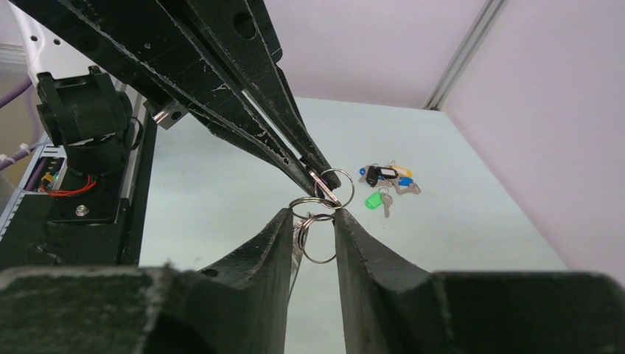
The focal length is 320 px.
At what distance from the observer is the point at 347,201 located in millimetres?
537

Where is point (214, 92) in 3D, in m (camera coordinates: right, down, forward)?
(-0.038, -0.033, 0.120)

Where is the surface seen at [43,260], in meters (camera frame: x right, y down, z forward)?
(-0.305, 0.092, 0.351)

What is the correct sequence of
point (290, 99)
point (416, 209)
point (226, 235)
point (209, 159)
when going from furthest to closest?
point (416, 209) → point (209, 159) → point (226, 235) → point (290, 99)

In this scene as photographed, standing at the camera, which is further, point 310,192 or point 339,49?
point 339,49

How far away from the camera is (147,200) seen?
445mm

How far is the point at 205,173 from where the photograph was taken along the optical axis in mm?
506

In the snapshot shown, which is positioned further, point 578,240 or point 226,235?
point 578,240

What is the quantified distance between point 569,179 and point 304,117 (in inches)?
20.45

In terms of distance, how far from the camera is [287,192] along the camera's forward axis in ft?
1.713

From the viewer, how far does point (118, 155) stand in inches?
17.17

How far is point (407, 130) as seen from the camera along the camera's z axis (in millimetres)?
752

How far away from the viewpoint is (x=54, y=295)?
0.033m

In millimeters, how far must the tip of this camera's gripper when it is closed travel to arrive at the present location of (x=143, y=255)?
332

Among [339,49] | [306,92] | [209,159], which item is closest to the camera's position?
[209,159]

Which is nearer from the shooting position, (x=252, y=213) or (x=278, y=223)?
(x=278, y=223)

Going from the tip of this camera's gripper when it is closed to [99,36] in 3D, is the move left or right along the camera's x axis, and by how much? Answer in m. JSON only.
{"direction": "left", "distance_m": 0.078}

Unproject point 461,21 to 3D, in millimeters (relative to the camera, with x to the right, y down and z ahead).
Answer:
(348, -375, 749)

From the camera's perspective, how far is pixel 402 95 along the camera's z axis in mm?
882

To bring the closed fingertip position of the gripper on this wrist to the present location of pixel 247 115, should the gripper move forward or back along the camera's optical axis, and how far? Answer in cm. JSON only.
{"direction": "back", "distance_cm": 2.3}

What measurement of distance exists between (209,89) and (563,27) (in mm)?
737

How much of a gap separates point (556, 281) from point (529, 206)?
0.742m

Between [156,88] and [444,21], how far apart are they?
2.529 feet

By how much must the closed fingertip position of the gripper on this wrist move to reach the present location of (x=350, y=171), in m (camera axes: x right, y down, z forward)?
(0.067, -0.030, 0.451)

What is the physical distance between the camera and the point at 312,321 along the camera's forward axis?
390mm

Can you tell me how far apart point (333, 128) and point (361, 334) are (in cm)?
62.4

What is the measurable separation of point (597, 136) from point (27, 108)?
0.944 meters
